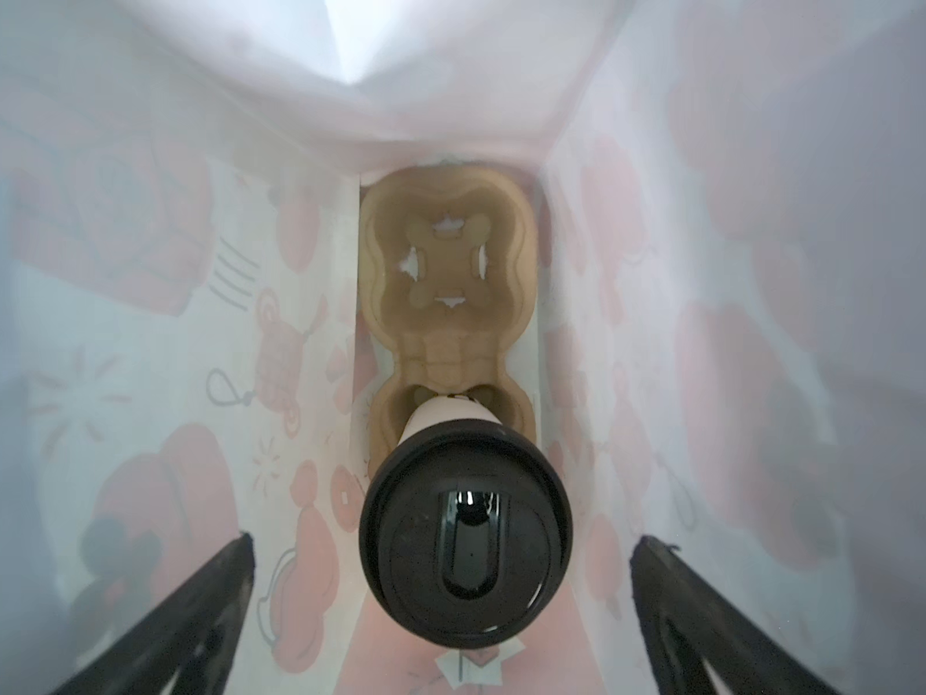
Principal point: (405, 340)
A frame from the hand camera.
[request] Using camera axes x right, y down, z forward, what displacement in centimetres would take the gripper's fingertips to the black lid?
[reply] (1.0, 1.5, 4.9)
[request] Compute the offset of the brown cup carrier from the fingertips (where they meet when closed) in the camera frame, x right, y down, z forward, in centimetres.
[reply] (0.5, -12.2, 16.2)
